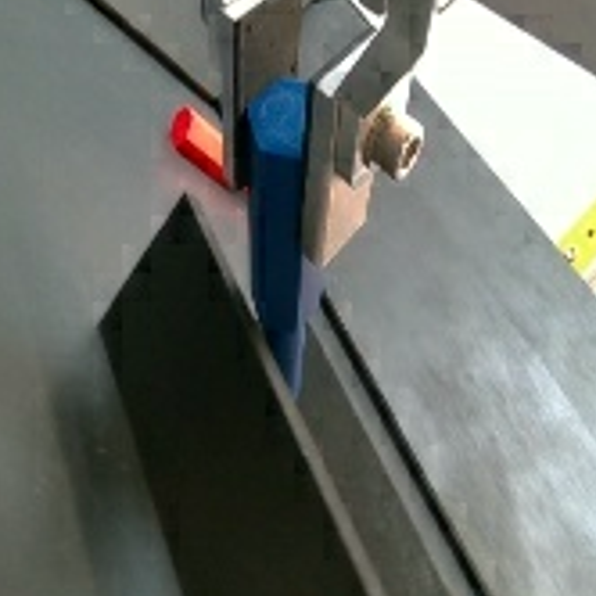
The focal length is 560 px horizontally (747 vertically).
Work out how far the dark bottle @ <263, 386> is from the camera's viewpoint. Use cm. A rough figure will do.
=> Dark bottle not found.
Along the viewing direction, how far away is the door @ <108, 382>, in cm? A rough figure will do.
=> Not found.
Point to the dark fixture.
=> <256, 525>
